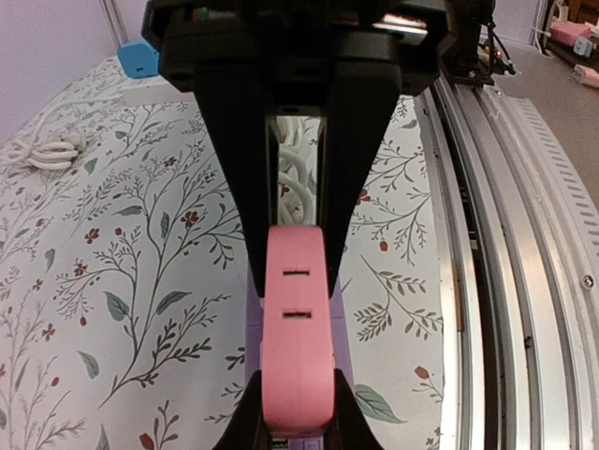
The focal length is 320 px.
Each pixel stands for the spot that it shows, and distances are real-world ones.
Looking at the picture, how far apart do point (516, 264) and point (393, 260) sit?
0.301 feet

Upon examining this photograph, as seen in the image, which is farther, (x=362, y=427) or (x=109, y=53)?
(x=109, y=53)

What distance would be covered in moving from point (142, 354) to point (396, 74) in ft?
0.642

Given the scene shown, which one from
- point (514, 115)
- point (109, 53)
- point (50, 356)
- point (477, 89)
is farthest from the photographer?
point (109, 53)

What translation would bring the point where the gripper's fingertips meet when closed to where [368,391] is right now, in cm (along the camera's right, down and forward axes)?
(3.7, 3.7, 5.5)

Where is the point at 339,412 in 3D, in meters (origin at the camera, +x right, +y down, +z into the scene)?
(0.010, 0.047, 0.069)

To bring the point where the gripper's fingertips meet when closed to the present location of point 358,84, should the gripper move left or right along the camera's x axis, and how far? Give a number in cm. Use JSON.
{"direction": "right", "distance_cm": 1.7}

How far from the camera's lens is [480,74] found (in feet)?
1.187

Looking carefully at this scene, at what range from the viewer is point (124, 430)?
137 mm

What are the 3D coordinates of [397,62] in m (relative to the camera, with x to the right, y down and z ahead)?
(0.029, -0.046, 0.082)

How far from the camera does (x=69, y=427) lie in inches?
5.32

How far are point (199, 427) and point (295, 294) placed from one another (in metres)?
0.120

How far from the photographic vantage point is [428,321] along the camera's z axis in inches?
6.67

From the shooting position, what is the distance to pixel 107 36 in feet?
2.110

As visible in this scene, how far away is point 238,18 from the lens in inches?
3.10

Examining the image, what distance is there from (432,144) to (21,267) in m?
0.416

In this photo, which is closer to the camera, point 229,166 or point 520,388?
point 229,166

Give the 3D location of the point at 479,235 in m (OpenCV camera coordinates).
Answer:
(0.141, 0.012, 0.218)

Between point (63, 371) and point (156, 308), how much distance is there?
0.086 meters

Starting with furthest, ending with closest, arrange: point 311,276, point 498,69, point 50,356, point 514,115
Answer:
point 498,69 → point 514,115 → point 50,356 → point 311,276

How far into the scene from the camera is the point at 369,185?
9.76 inches

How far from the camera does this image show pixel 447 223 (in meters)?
0.225

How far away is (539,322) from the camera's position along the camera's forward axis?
155mm

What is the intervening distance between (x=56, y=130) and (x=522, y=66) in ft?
2.597

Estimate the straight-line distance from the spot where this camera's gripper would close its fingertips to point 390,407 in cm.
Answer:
8.1

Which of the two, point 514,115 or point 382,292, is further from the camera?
point 514,115

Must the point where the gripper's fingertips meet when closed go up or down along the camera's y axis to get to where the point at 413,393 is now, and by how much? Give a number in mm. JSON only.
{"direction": "down", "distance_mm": 38}
